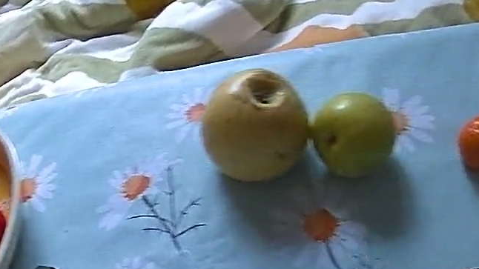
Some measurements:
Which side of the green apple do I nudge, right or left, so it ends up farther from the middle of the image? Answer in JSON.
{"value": "left"}
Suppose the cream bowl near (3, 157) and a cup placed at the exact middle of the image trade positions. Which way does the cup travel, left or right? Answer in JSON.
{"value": "left"}
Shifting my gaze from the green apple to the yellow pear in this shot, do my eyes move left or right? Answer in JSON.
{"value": "left"}
